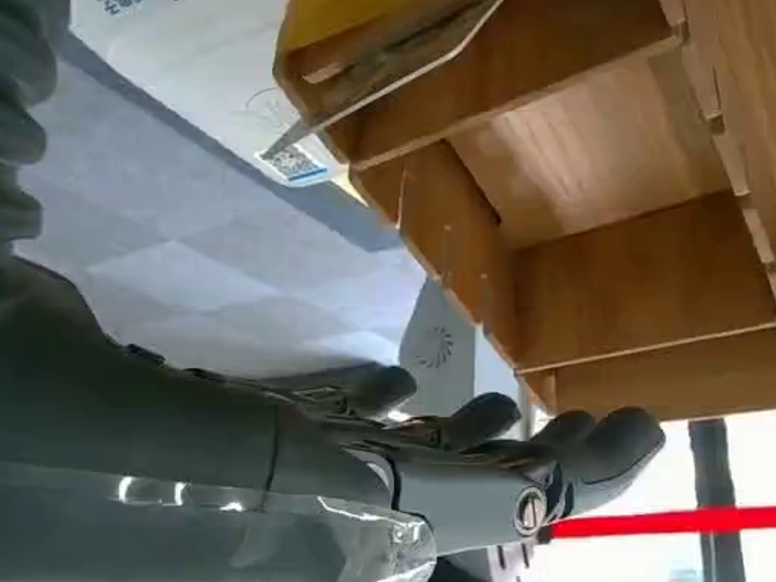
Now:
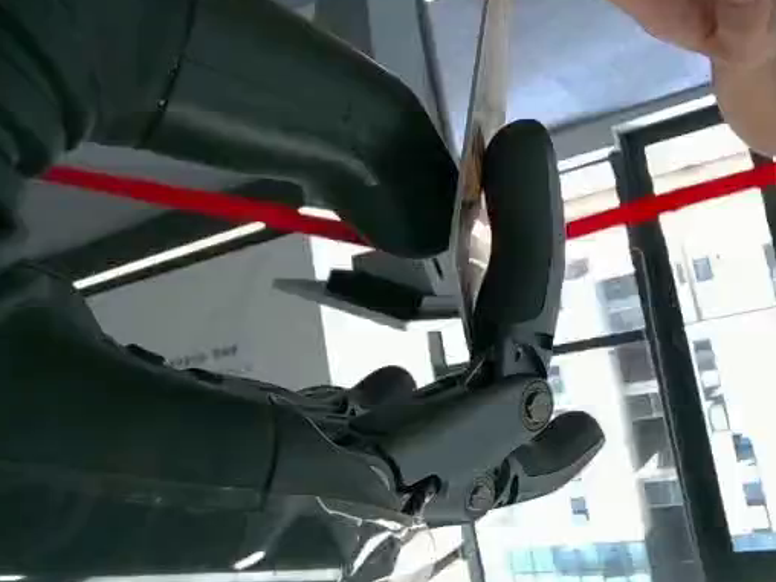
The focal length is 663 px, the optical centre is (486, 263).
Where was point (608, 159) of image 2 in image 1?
hidden
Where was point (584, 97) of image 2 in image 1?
hidden
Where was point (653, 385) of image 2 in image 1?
out of view
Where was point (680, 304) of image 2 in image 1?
out of view
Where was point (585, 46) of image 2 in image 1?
hidden
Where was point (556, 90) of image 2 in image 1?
hidden
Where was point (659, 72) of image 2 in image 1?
hidden
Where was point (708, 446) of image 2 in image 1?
out of view
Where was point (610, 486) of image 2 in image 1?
out of view
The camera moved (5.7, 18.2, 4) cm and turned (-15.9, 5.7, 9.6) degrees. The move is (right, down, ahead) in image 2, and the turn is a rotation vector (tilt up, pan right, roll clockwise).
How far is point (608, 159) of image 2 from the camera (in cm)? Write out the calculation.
In image 1: hidden, so can't triangulate
Estimated depth ≈ 370.3 cm
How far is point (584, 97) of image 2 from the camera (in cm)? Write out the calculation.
In image 1: hidden, so can't triangulate
Estimated depth ≈ 318.2 cm
